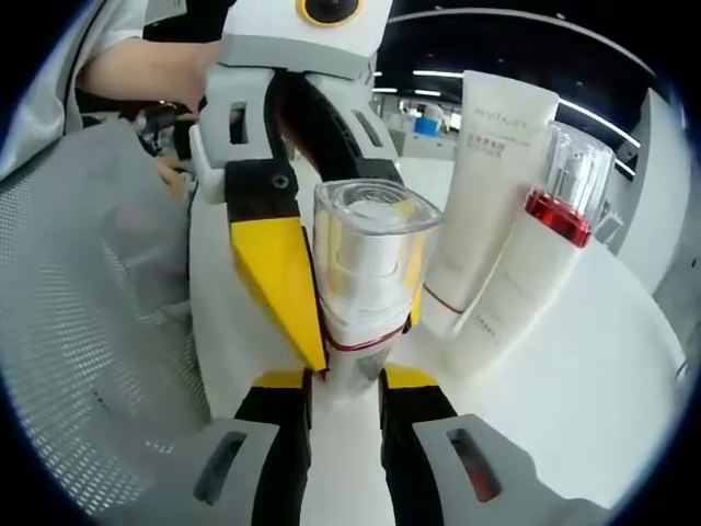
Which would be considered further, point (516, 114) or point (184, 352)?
point (184, 352)

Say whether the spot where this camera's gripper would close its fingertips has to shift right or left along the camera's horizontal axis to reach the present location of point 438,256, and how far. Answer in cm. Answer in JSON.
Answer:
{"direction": "right", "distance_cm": 5.3}

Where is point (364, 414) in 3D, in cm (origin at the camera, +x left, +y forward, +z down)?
(-1.1, 11.8, 9.0)

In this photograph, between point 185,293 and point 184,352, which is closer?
point 184,352

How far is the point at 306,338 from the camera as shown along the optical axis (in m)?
0.062

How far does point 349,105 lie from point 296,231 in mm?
79

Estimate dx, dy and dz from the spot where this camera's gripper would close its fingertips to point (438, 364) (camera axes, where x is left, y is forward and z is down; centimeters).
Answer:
(-5.6, 2.1, 1.8)

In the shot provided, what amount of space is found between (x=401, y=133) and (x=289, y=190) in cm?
334.0

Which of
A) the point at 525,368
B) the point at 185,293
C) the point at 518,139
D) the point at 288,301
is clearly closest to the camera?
the point at 288,301

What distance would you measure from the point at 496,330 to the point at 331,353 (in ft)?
0.311

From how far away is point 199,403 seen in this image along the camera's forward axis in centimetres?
11.0

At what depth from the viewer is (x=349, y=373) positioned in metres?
0.082

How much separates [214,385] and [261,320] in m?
0.064

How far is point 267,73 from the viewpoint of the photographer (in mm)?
76

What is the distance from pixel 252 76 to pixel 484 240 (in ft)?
0.488

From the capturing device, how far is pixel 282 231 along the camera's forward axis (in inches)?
2.45

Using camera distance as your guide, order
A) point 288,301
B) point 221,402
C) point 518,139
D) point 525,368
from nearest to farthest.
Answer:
1. point 288,301
2. point 518,139
3. point 221,402
4. point 525,368

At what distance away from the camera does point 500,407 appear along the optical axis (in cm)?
11.6

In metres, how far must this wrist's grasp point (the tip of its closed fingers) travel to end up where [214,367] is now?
0.103

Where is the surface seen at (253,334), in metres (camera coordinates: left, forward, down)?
(0.069, 0.157, 0.052)

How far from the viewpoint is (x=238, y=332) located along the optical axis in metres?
0.156

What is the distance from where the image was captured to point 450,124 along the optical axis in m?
4.015

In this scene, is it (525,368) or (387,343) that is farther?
(525,368)

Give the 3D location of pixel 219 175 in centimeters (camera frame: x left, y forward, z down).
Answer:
(4.0, 6.2, -2.8)

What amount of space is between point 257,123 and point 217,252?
0.668 feet

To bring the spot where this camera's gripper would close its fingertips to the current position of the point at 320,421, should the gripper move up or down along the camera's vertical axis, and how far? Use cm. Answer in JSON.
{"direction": "down", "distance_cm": 3.6}

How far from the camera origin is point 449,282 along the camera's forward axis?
0.145m
